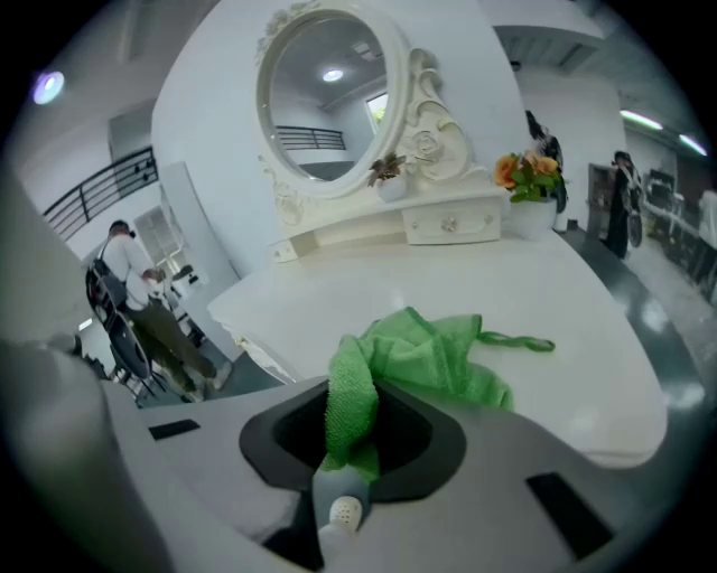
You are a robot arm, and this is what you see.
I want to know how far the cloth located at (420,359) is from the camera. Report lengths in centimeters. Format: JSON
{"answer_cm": 10.3}
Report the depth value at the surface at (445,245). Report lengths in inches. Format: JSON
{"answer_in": 11.2}
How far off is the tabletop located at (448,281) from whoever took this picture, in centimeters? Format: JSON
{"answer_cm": 19.8}
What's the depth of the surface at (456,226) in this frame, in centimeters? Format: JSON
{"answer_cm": 25.0}
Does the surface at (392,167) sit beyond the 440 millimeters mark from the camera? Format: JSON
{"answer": false}
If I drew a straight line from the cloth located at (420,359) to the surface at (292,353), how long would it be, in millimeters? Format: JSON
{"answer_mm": 145}
